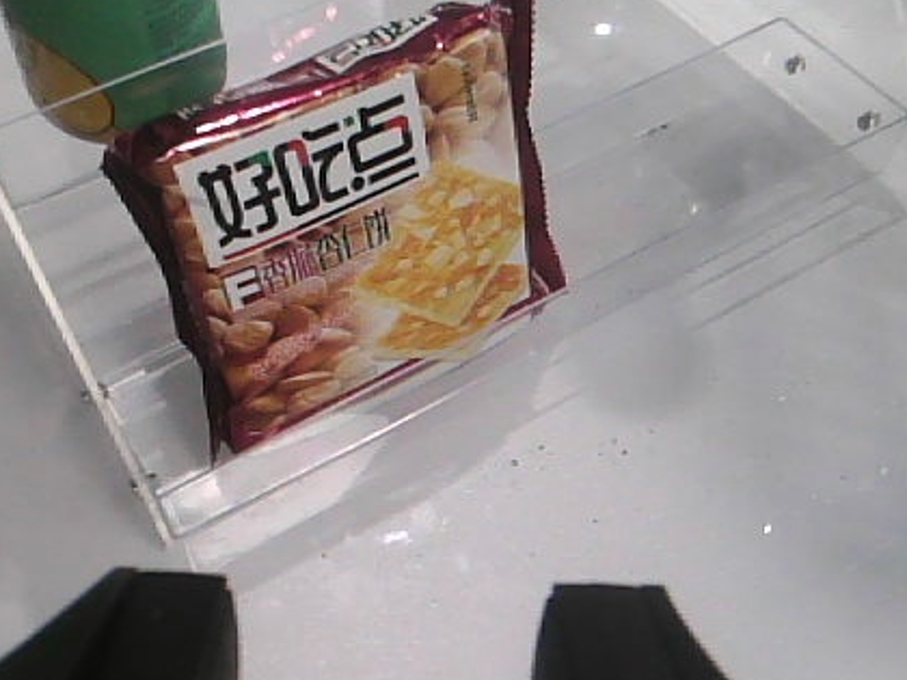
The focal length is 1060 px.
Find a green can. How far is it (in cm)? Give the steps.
Position in the image: (100, 9)
Endpoints: (14, 41), (217, 10)
Size in the image = √((217 − 14)² + (41 − 10)²) = 205 px
Physical size ≈ 6.0 cm
Distance = focal length × physical size / size in the image = 1060 × 6.0 / 205 = 31.0 cm
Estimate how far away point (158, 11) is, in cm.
30.7
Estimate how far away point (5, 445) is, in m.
0.394
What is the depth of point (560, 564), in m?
0.365
